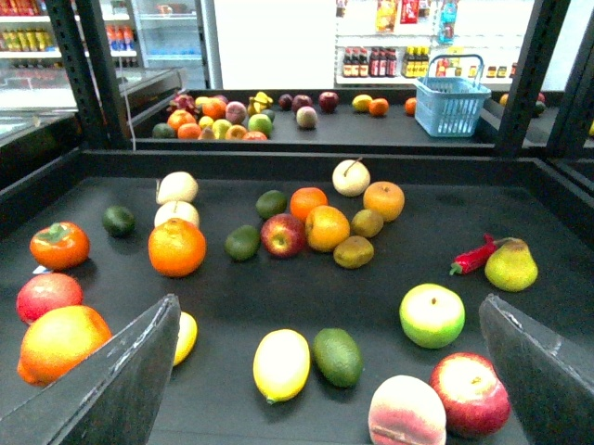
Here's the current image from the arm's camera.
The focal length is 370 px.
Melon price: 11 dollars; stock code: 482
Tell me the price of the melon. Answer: The melon costs 11 dollars.
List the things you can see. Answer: There are assorted fruits, a red chili pepper, a light blue basket, bottles on shelves, a dark display surface and two gripper fingers.
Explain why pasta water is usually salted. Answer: Salting the water seasons the pasta as it cooks.
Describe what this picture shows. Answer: A gripper reaches over a dark display surface scattered with colourful fruits in a shop-like setting, with a blue basket and shelves of bottles in the background.
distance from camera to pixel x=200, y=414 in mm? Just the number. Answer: 432
